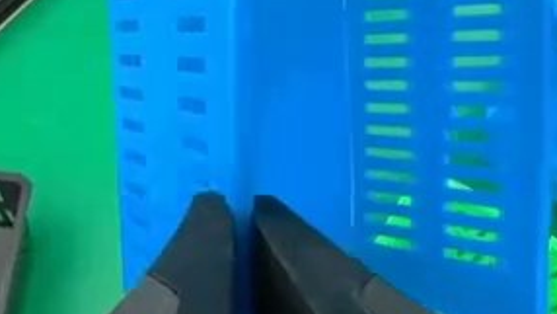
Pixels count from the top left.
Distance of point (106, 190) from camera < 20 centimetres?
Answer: nope
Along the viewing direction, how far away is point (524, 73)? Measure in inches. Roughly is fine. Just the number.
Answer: 7
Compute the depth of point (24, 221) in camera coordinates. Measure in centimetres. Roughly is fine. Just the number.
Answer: 29
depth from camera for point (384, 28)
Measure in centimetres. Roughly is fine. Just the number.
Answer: 20
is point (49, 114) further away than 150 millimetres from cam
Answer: yep
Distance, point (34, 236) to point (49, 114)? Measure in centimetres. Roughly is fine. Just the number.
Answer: 7
